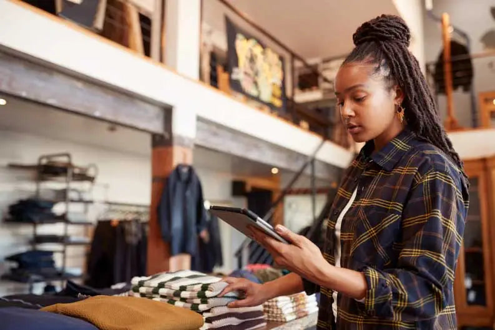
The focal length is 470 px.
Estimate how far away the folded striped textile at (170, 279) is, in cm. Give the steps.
Opposite edges: (133, 278), (220, 281)
Real span ≈ 29.3 cm
Apparent span = √((220 - 133)² + (281 - 278)²) = 87 px
Distance from the camera = focal length · real span / apparent span = 470 · 29.3 / 87 = 158.3 cm
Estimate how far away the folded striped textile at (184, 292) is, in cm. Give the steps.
Opposite edges: (131, 290), (238, 296)
Real span ≈ 33.4 cm
Apparent span = √((238 - 131)² + (296 - 290)²) = 107 px
Distance from the camera = focal length · real span / apparent span = 470 · 33.4 / 107 = 146.7 cm
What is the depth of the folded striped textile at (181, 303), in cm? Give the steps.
Opposite edges: (129, 294), (233, 300)
Real span ≈ 32.3 cm
Apparent span = √((233 - 129)² + (300 - 294)²) = 104 px
Distance from the camera = focal length · real span / apparent span = 470 · 32.3 / 104 = 146.0 cm
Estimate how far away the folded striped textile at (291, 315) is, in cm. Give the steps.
Opposite edges: (265, 313), (317, 311)
Real span ≈ 18.9 cm
Apparent span = √((317 - 265)² + (313 - 311)²) = 52 px
Distance from the camera = focal length · real span / apparent span = 470 · 18.9 / 52 = 170.8 cm
